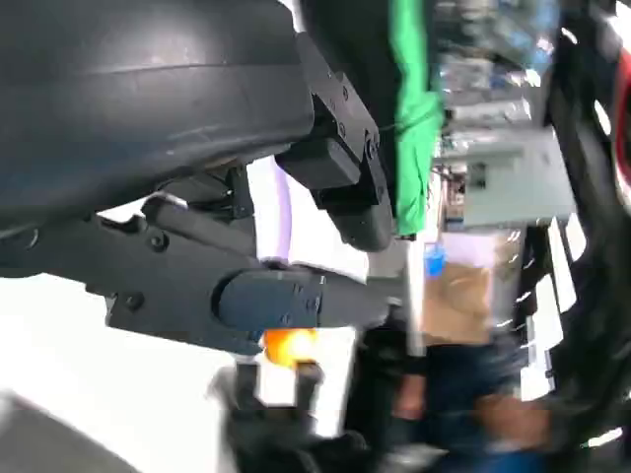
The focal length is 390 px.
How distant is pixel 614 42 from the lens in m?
4.208

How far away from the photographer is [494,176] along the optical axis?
146.3cm

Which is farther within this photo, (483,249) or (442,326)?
(483,249)

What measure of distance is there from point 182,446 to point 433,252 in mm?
1287

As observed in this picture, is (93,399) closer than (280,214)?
Yes

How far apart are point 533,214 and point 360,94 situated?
783 millimetres

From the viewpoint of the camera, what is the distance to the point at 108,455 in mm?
253

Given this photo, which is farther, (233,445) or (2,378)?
(233,445)

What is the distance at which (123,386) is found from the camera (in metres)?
0.264

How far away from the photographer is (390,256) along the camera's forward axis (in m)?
1.142

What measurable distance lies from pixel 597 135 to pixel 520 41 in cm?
462.1

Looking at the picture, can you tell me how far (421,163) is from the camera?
1027 millimetres

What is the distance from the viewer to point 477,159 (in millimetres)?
1517

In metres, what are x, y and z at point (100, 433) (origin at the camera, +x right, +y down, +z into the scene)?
(-0.142, 0.126, 0.247)

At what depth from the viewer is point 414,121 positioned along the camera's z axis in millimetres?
921

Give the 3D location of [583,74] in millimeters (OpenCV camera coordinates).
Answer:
(3370, -2114, 4928)
